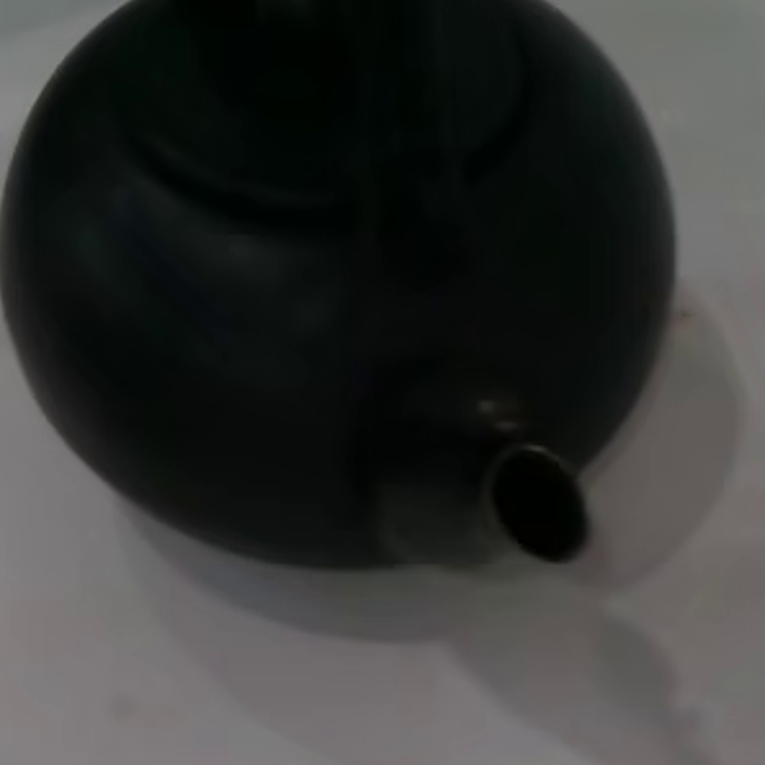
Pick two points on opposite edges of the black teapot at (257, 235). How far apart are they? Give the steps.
Actual span ≈ 12.5 cm
Edge pixels: (1, 235), (670, 235)
Span in the image = 670 − 1 = 669 px
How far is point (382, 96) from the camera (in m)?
0.24
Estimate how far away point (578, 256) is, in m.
0.27
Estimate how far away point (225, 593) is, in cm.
32.4
